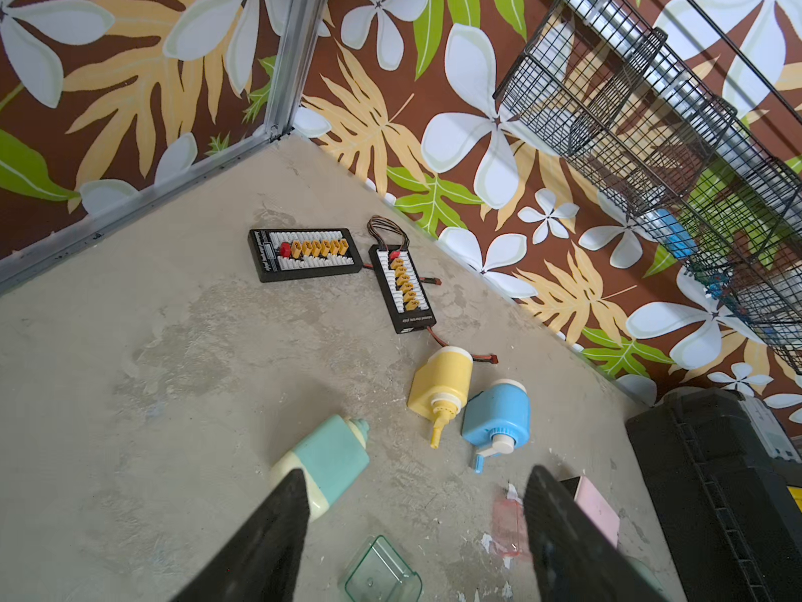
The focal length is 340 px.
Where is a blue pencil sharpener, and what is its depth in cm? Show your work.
Pixel: (497, 410)
Edges: (466, 440), (529, 400)
Size in pixels = √((529 - 466)² + (440 - 400)²) = 75 px
Real size ≈ 9.6 cm
Distance from the camera = focal length × real size / size in pixels = 340 × 9.6 / 75 = 43.5 cm
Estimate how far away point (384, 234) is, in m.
0.578
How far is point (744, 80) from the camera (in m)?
0.412
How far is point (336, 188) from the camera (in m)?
0.585
